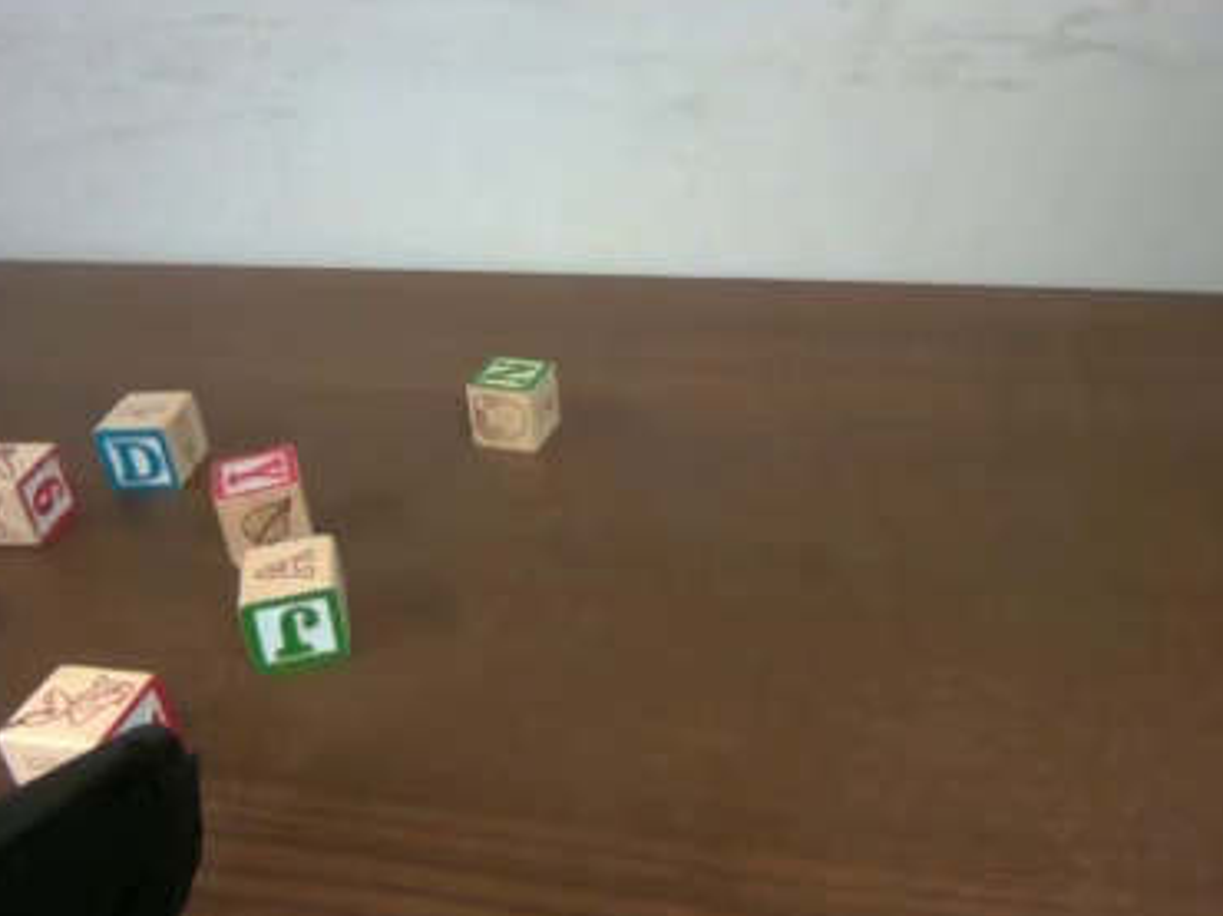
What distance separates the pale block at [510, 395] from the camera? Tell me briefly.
Roughly 45.8 centimetres.
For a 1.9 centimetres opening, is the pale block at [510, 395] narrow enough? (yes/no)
no
